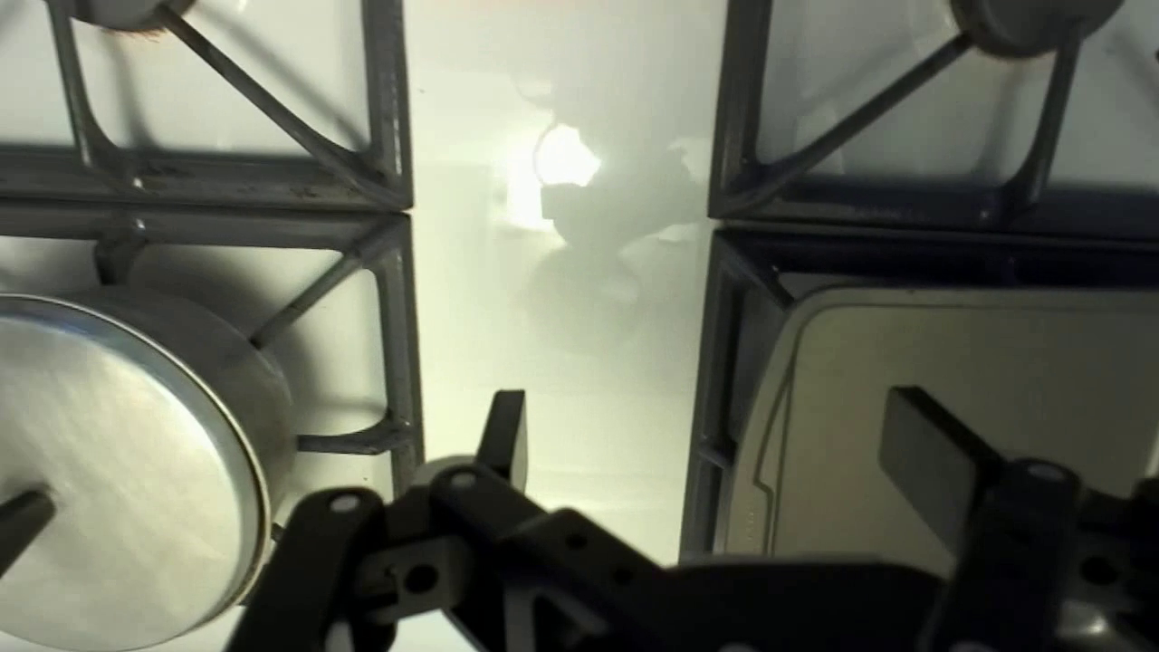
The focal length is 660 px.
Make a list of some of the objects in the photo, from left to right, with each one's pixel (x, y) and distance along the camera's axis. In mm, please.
silver metal pot: [160, 441], 250 mm
black stove grate: [333, 177], 308 mm
black stove grate: [380, 244], 310 mm
black stove grate: [742, 186], 309 mm
black stove grate: [757, 277], 306 mm
gray cutting board: [1070, 378], 267 mm

